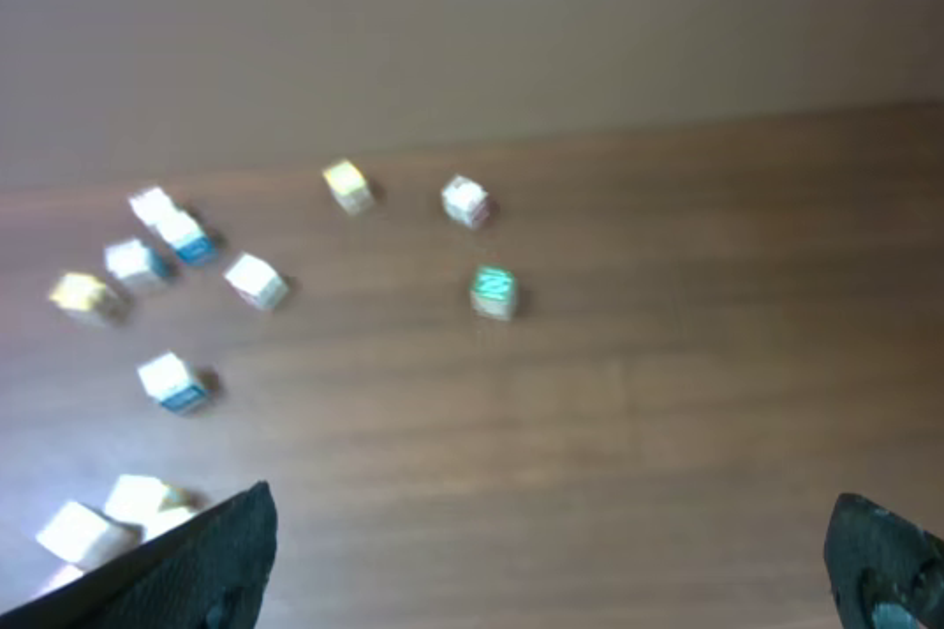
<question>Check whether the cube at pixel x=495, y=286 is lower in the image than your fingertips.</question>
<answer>No.</answer>
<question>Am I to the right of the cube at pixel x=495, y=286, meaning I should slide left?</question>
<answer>Yes.</answer>
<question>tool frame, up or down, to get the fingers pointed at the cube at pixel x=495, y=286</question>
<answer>Shift down.</answer>
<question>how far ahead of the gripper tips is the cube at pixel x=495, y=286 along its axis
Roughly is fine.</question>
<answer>Looks like 39 centimeters.</answer>
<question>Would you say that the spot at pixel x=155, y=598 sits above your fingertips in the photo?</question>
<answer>No.</answer>
